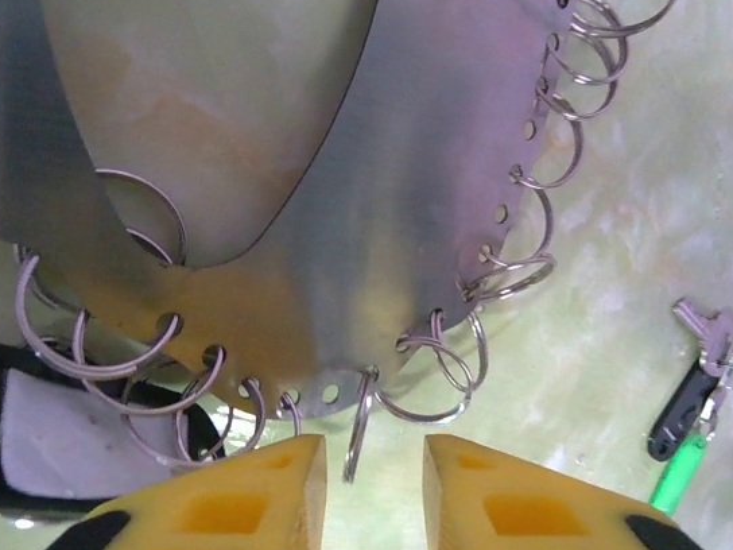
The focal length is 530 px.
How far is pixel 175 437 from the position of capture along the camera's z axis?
8.9 cm

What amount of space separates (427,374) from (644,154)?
0.301 feet

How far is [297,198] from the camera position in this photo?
0.303ft

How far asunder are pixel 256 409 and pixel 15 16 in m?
0.070

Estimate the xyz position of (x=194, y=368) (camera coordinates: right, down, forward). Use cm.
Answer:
(-2.9, 1.6, 8.9)

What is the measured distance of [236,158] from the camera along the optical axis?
0.090 m

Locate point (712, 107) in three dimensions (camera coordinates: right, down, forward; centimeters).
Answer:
(11.0, -5.3, 16.5)

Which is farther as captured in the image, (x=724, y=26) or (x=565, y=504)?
(x=724, y=26)

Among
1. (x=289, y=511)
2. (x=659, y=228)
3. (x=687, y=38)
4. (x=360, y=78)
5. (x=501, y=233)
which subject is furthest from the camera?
(x=659, y=228)

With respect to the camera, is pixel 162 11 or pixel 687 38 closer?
pixel 162 11

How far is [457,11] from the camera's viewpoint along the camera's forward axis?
0.104 m

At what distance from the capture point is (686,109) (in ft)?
0.516

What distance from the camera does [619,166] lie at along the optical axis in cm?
14.7

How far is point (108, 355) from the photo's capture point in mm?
86

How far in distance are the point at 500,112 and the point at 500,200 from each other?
2.0 centimetres

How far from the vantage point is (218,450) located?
0.320 ft

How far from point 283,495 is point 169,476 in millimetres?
29

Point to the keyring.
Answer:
[550, 224]
